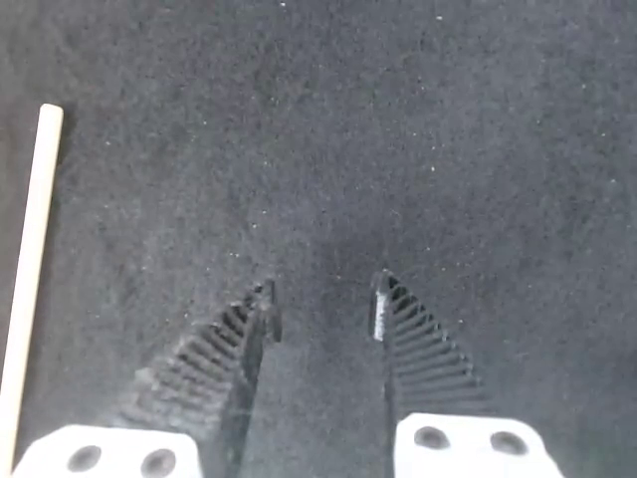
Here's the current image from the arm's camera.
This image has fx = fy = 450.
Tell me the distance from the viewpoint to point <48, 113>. 13.6 centimeters
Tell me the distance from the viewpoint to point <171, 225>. 14.1 centimeters
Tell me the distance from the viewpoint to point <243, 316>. 11.3 centimeters
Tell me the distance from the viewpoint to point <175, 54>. 13.7 centimeters
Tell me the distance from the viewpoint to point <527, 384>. 14.2 centimeters
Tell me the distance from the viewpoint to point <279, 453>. 14.6 centimeters
